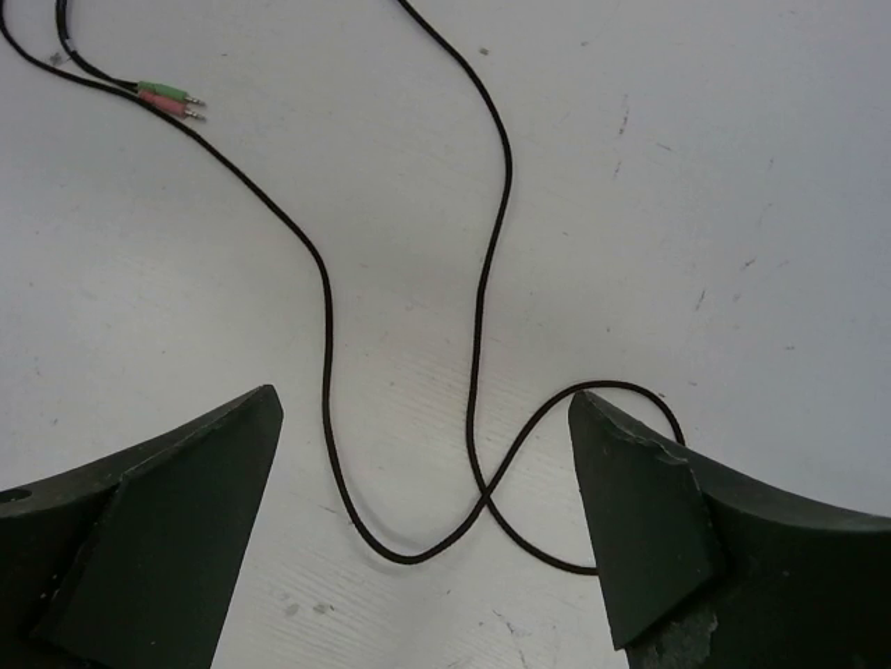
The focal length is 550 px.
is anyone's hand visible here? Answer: no, there's no hand in view.
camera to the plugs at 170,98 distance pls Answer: 36.5 cm
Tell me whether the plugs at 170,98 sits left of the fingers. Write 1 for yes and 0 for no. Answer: 1
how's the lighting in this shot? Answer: it's a bit dim and greyish, but everything is still easy to make out.
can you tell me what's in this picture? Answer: a long black cable with a loop in it lies on a scuffed white surface, with a green and a pink audio plug at the upper left and two dark gripper fingers reaching in from the bottom corners.
